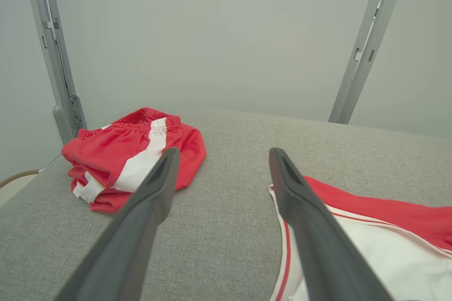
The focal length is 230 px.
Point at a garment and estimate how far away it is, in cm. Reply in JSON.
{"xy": [112, 153], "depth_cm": 26.7}
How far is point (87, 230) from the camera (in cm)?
23.3
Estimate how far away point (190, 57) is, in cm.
75.0
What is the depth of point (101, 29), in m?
0.734
